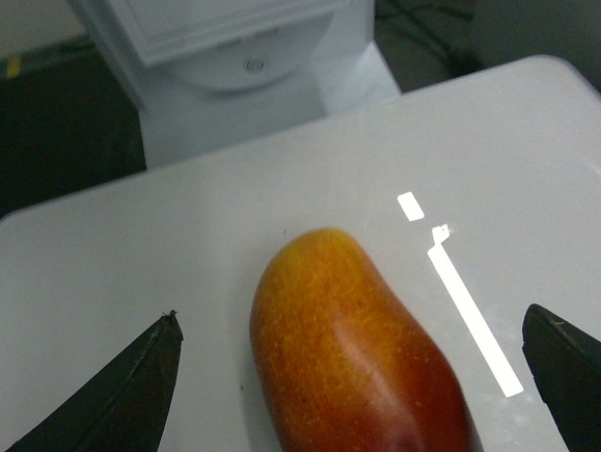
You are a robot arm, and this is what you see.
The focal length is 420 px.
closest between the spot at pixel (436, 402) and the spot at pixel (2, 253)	the spot at pixel (436, 402)
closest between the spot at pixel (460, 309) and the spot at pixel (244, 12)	the spot at pixel (460, 309)
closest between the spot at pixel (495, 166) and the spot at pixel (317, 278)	the spot at pixel (317, 278)
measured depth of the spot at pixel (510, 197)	20.9 cm
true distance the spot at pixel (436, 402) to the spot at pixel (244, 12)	21.6 cm
